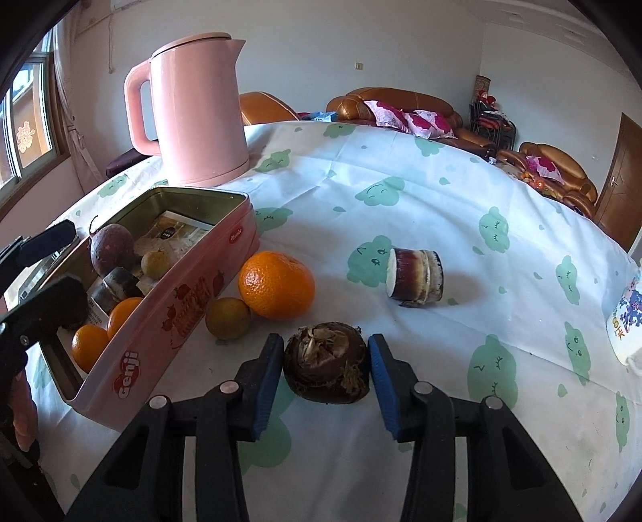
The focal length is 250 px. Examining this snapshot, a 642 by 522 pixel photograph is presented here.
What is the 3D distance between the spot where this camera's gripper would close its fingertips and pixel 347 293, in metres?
0.05

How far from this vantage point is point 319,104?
214.2 cm

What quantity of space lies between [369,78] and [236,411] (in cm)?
312.4

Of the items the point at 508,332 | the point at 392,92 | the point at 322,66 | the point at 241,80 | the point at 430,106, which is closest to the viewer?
the point at 508,332

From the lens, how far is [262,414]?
73 mm

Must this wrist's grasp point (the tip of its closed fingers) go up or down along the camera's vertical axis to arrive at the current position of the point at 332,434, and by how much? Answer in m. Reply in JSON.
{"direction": "down", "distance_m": 0.044}

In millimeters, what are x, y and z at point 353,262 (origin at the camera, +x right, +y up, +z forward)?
(23, 12, 198)

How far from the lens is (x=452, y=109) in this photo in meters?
2.49

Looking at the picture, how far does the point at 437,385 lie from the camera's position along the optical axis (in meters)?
0.12

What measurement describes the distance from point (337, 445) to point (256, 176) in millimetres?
327

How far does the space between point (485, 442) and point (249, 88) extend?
259.6 cm

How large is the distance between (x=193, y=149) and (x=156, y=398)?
316mm

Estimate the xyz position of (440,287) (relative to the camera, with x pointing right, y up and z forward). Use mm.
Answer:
(77, -7, 150)

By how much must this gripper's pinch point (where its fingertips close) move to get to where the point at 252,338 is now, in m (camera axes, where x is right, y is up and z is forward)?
(-0.046, -0.002, 0.018)

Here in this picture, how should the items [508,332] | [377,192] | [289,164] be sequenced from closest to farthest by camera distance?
[508,332], [377,192], [289,164]

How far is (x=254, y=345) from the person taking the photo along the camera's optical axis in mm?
143

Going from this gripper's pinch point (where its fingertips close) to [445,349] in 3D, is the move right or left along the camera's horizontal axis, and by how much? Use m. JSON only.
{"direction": "right", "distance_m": 0.078}

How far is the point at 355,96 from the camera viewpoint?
202.9cm

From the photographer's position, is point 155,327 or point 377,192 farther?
point 377,192

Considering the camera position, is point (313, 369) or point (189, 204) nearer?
point (313, 369)

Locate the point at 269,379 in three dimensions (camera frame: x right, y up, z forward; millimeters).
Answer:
(-21, -39, 87)

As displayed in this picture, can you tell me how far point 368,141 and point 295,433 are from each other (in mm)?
343

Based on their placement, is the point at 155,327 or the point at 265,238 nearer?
the point at 155,327

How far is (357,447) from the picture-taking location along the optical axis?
0.10m

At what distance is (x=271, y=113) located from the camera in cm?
104.6

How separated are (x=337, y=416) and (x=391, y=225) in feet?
0.60

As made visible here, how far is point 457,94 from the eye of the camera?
260.4 cm
